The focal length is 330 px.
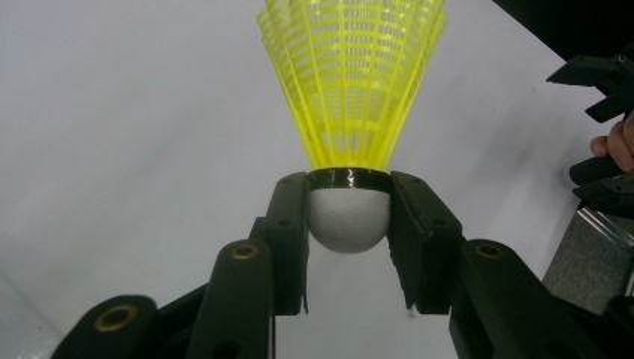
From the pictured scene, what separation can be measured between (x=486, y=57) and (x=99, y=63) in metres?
0.401

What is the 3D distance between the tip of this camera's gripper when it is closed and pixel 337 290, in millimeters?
160

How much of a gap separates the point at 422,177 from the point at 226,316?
279 mm

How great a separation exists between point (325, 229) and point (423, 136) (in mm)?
260

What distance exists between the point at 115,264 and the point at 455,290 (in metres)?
0.228

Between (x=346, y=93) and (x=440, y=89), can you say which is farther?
(x=440, y=89)

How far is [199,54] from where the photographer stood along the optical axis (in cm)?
29.3

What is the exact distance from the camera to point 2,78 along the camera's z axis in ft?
0.802

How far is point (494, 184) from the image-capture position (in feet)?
1.060

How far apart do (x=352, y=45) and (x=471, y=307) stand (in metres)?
0.071

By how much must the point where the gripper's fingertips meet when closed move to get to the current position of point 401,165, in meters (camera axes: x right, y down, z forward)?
(0.069, -0.021, 0.192)

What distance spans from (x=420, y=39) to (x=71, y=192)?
0.828 feet

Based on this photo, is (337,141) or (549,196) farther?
(549,196)

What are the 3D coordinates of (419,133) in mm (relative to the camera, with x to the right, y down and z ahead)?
(101, -45, 323)

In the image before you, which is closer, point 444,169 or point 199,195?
point 199,195

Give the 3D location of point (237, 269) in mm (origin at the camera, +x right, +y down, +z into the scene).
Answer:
(-16, 18, 65)

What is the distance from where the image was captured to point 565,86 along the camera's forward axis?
393 millimetres

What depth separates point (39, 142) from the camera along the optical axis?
236 millimetres

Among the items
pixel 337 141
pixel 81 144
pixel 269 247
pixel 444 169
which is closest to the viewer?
pixel 269 247

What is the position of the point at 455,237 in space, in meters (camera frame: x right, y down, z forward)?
(0.031, 0.013, 0.073)

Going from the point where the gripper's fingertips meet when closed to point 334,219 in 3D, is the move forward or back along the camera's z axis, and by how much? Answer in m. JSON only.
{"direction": "back", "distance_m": 0.023}

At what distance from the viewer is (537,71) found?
0.393m

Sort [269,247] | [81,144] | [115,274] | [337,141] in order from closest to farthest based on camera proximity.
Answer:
[269,247]
[337,141]
[115,274]
[81,144]

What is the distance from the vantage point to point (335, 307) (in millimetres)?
248

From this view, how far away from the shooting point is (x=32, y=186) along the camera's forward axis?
225 mm

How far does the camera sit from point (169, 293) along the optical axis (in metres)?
0.224

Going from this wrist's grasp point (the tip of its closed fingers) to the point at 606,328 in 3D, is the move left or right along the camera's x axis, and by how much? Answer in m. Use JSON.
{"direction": "right", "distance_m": 0.044}
